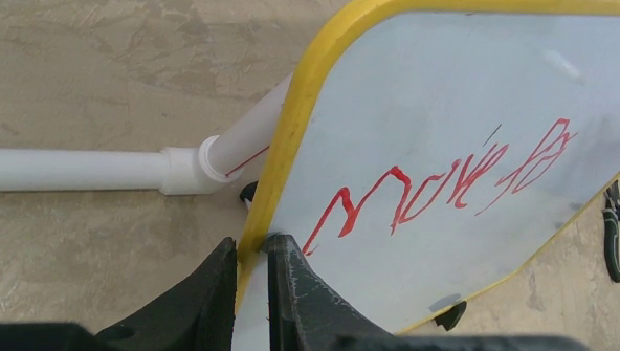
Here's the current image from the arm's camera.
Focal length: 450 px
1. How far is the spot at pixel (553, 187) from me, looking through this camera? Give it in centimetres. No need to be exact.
29 cm
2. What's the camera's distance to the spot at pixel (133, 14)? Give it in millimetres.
348 mm
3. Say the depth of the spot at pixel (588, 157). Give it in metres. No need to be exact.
0.28 m
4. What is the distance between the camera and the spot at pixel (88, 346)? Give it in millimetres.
33 mm
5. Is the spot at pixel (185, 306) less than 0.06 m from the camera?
No
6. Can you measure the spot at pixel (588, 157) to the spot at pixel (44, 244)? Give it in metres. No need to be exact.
0.34 m
